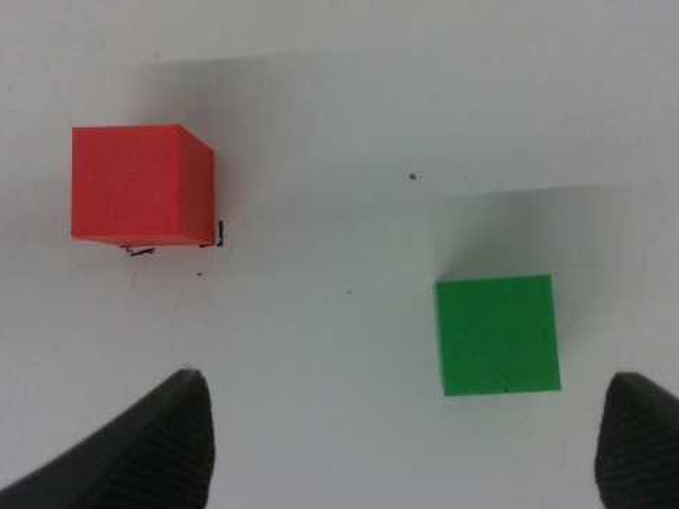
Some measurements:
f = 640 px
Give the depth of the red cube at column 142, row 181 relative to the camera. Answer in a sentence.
The z-distance from the camera to the red cube at column 142, row 181 is 0.267 m.
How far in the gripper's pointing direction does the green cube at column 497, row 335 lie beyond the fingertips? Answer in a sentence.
Moving straight along its axis, the tool tip reaches the level of the green cube at column 497, row 335 after 0.142 m.
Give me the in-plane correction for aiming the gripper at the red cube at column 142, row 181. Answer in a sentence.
Before approaching the red cube at column 142, row 181, the arm must first move 0.101 m to the left and 0.006 m up.
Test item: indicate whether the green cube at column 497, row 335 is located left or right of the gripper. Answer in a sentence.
Measured against the claw, the green cube at column 497, row 335 lies right.
